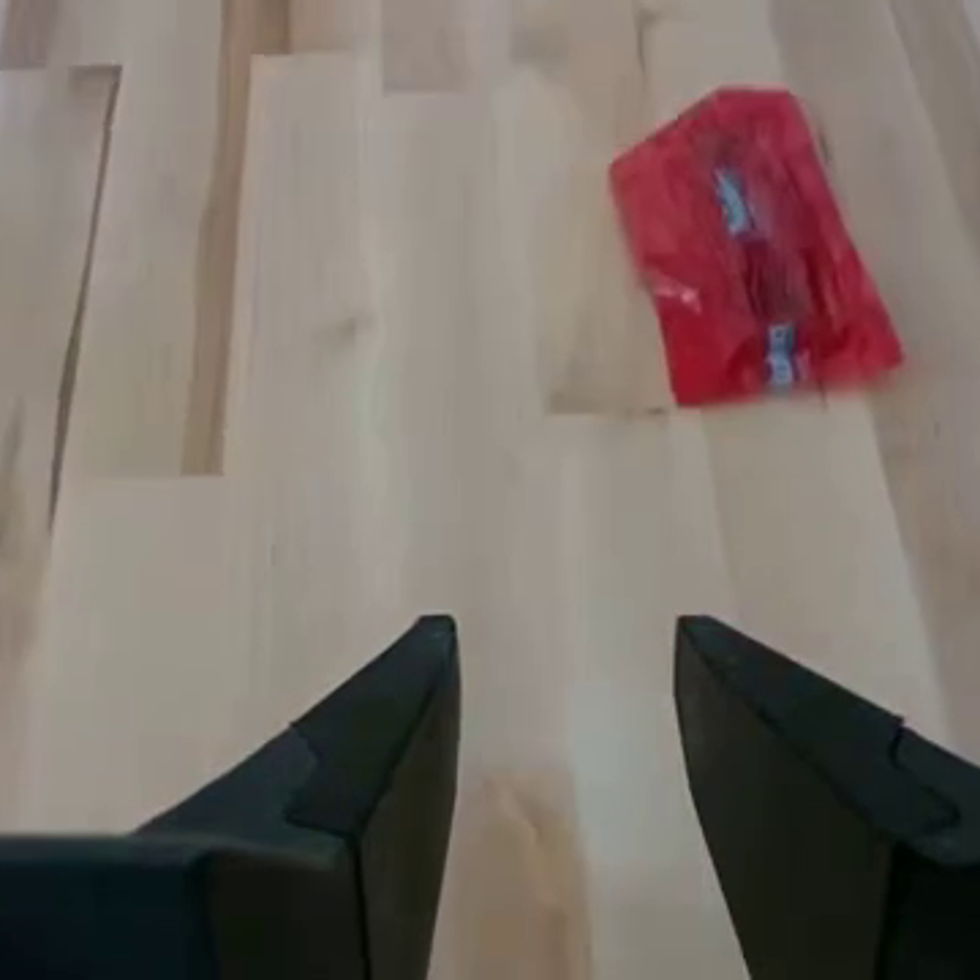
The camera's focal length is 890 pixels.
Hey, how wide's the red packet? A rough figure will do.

0.06m

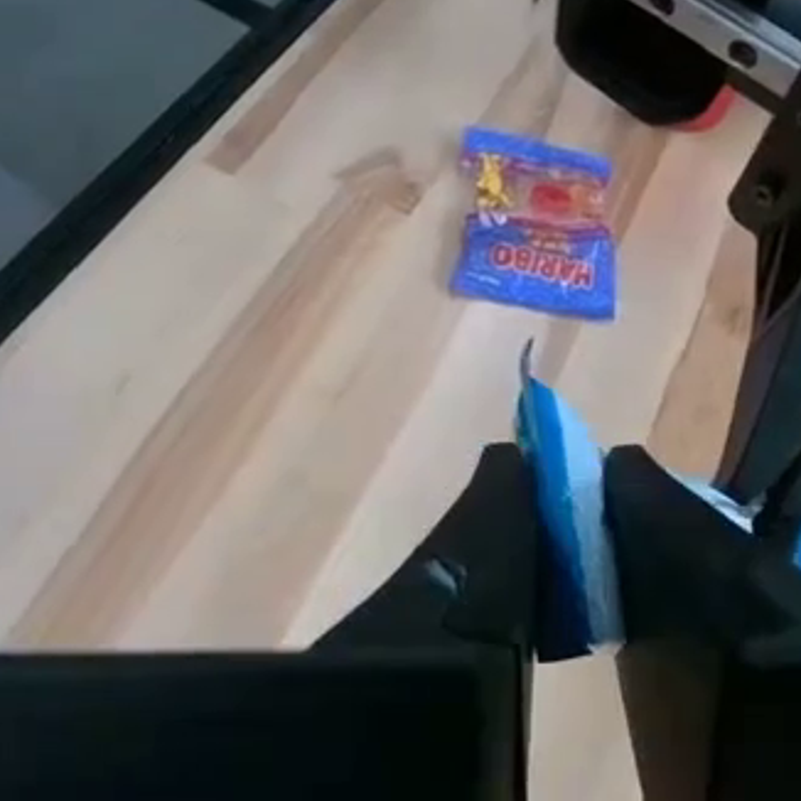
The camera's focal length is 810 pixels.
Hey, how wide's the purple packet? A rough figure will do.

0.07m

